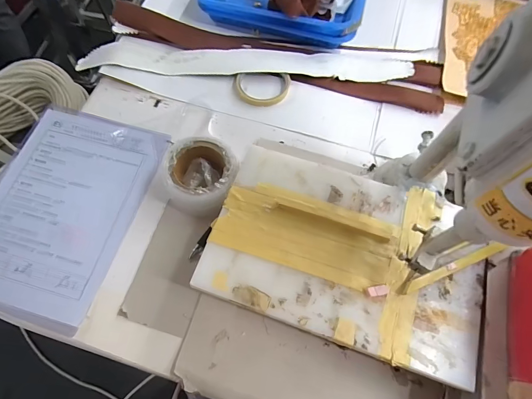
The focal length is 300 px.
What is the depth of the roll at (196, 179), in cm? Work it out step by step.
Endpoints: (201, 136), (201, 217)
Real span ≈ 11.2 cm
Span in the image = 217 - 136 = 81 px
Depth = focal length · real span / span in the image = 300 · 11.2 / 81 = 41.5 cm
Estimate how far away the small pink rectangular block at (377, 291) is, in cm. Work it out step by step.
Endpoints: (366, 292), (389, 289)
Real span ≈ 2.5 cm
Span in the image = √((389 - 366)² + (292 - 289)²) = 23 px
Depth = focal length · real span / span in the image = 300 · 2.5 / 23 = 32.6 cm
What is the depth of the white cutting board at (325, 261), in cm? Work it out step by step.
Endpoints: (216, 218), (480, 320)
Real span ≈ 32.0 cm
Span in the image = √((480 - 216)² + (320 - 218)²) = 283 px
Depth = focal length · real span / span in the image = 300 · 32.0 / 283 = 33.9 cm
